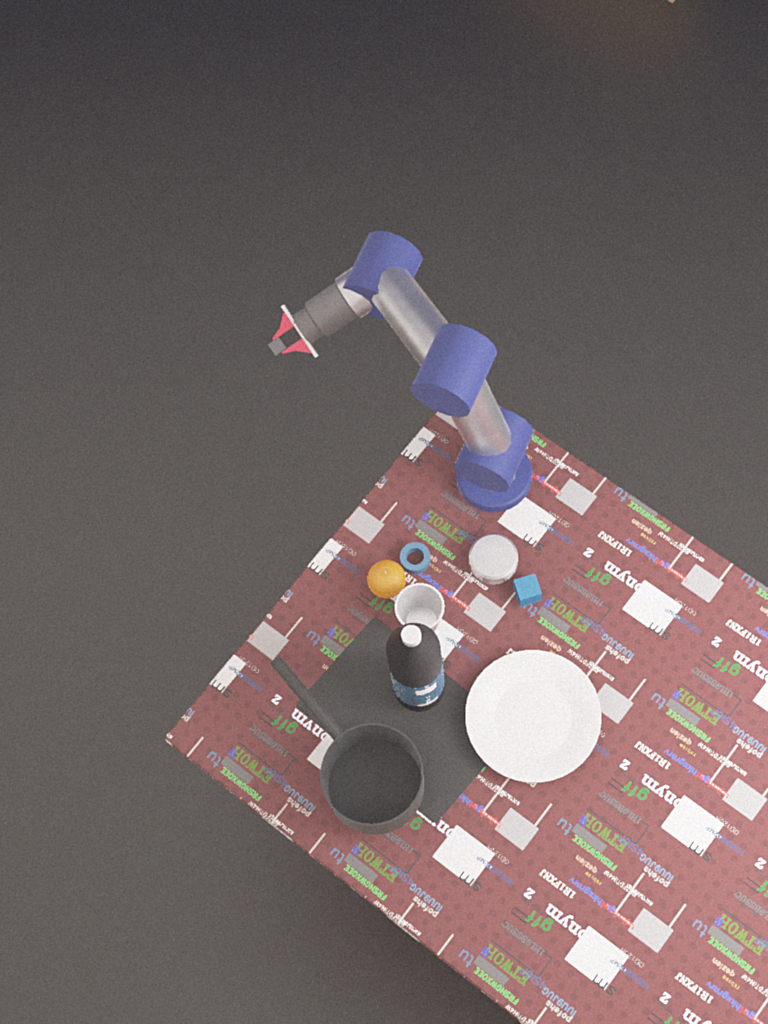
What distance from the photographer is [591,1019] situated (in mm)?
2759

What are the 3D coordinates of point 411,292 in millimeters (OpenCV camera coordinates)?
(45, -360, 2830)

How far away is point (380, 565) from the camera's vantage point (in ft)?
9.824

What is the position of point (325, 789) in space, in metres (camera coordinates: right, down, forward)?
(-0.097, 0.459, 2.855)

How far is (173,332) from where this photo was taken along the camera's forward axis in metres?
4.128

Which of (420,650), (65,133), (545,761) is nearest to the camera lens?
(420,650)

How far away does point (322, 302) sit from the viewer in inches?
114.71

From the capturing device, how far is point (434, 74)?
14.253 feet

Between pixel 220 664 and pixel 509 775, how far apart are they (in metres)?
1.108

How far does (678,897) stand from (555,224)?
1.893m

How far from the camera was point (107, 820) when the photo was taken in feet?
12.190

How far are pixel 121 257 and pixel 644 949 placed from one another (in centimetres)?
221.4

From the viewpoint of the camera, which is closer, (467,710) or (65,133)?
(467,710)

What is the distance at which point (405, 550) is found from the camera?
3.042 meters

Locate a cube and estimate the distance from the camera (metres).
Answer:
[527, 590], 2.982 metres

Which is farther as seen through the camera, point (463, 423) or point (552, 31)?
point (552, 31)

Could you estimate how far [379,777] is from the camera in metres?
2.915

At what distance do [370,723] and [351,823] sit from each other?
16.6cm
